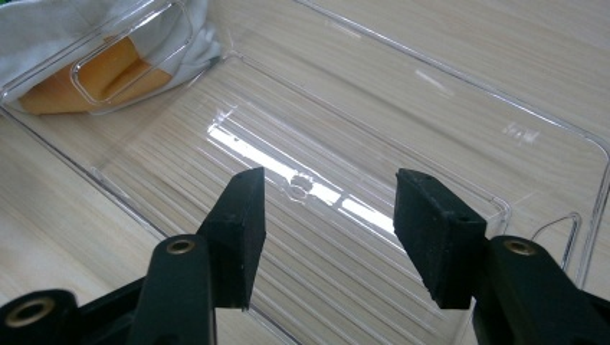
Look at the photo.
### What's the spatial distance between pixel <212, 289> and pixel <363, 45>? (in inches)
10.8in.

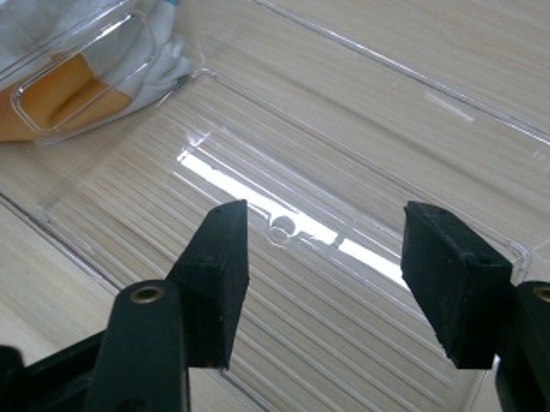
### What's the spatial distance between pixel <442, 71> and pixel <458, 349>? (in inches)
10.4in.

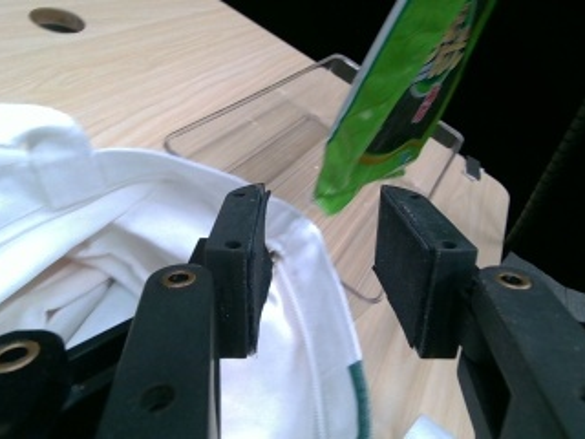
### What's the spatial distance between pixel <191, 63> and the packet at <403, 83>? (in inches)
13.9in.

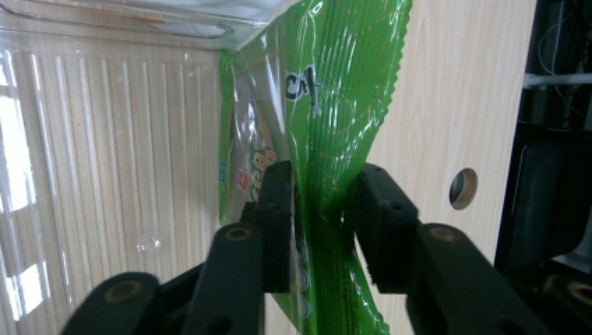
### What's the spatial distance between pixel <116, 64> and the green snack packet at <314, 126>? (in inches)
5.8in.

